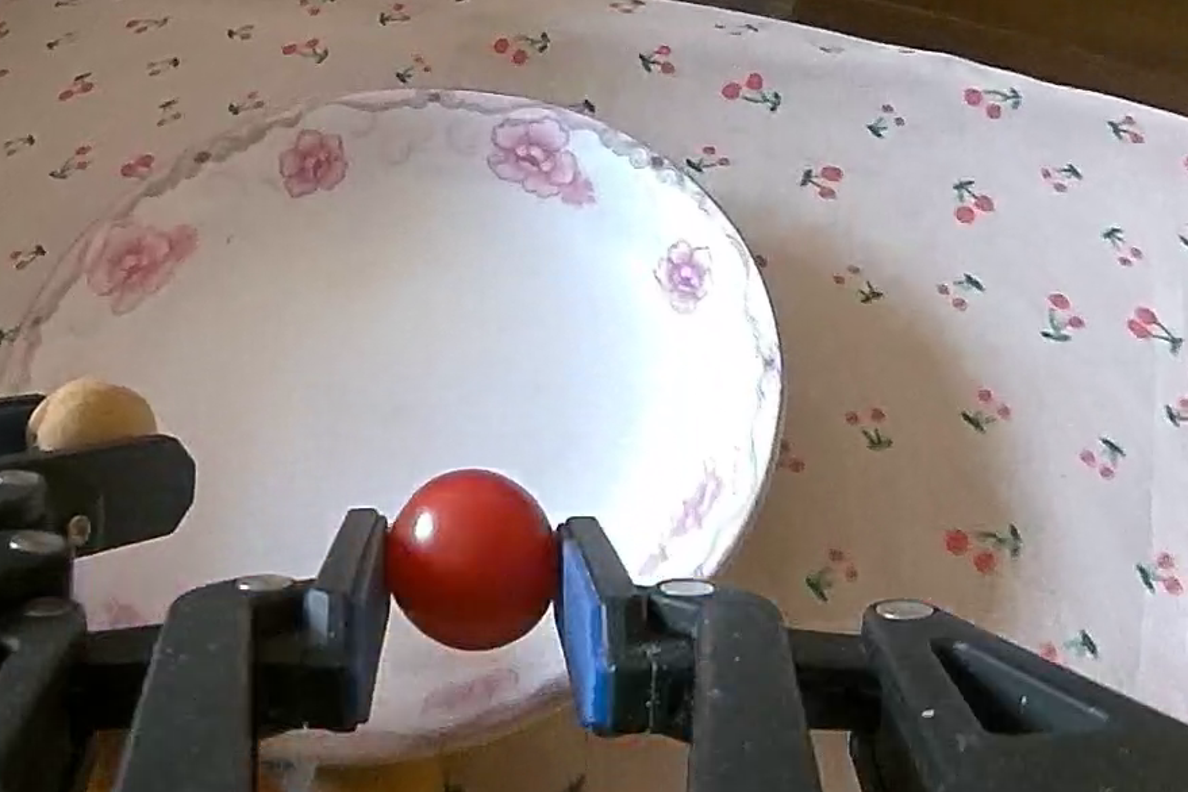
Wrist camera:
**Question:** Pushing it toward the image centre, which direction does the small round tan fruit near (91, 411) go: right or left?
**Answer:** Right

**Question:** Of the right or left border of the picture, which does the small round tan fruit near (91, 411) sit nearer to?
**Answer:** Left

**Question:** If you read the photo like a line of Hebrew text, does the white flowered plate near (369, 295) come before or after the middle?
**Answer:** After

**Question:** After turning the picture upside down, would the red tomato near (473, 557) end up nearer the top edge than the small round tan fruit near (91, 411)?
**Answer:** Yes

